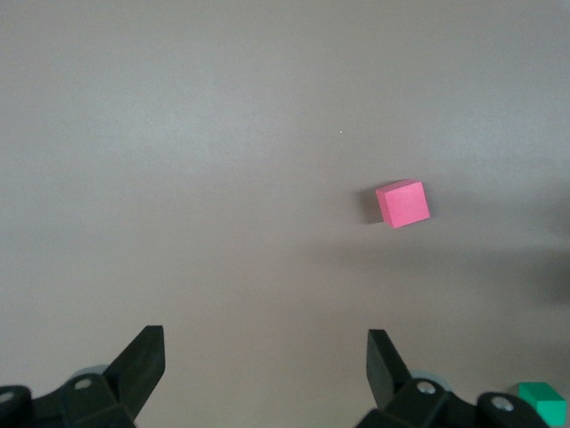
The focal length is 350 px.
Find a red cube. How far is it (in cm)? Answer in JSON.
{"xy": [403, 201], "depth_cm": 53.5}
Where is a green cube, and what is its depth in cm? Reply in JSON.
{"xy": [539, 394], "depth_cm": 62.3}
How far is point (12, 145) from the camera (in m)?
0.598
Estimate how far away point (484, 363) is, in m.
0.641
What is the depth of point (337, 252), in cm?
61.3
